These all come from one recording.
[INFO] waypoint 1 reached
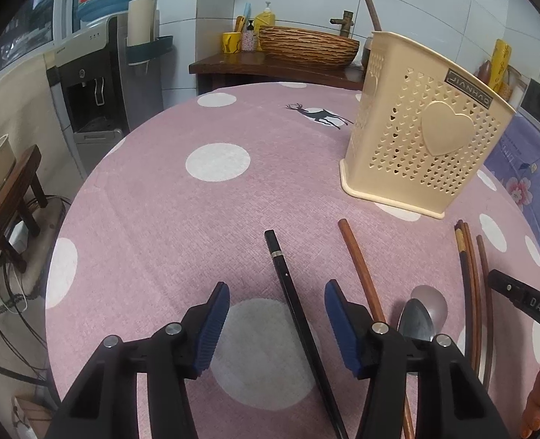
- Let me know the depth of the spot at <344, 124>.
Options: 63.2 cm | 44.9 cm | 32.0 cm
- 32.0 cm
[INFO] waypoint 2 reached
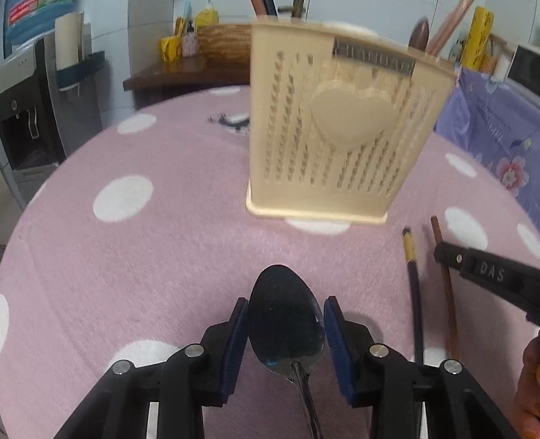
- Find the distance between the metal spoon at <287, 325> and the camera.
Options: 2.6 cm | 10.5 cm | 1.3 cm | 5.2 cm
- 10.5 cm
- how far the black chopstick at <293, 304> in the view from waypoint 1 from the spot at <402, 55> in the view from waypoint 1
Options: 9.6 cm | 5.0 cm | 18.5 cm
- 18.5 cm
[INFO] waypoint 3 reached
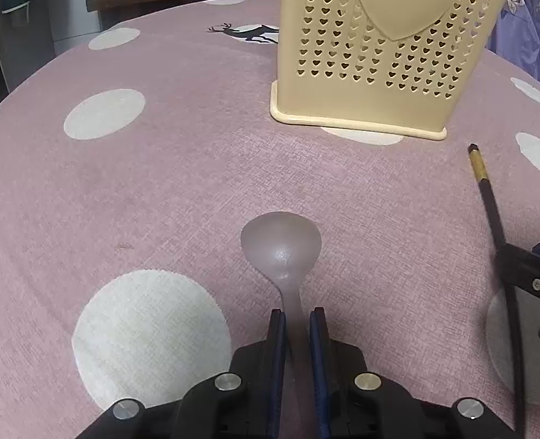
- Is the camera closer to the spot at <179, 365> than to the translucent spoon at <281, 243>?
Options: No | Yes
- Yes
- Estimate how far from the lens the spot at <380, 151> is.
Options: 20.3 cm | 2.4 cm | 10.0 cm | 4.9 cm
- 20.3 cm
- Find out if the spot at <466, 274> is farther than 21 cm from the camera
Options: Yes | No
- No
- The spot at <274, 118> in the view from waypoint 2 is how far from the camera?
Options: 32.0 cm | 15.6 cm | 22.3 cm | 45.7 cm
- 15.6 cm
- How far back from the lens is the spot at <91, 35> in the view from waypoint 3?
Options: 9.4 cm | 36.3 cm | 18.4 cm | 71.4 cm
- 71.4 cm
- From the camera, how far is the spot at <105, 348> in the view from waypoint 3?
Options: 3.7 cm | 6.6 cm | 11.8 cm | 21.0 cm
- 11.8 cm
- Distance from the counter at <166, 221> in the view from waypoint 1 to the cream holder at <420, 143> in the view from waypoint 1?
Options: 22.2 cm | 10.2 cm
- 22.2 cm
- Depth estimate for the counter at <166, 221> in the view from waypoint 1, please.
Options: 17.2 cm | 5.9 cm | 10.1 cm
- 17.2 cm
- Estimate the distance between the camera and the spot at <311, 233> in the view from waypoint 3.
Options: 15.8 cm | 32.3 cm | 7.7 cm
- 15.8 cm
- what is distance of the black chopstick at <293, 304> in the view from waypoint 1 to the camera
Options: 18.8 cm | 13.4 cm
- 13.4 cm
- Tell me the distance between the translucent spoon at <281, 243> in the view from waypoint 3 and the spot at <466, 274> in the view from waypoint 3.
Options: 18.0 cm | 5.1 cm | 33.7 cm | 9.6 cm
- 9.6 cm
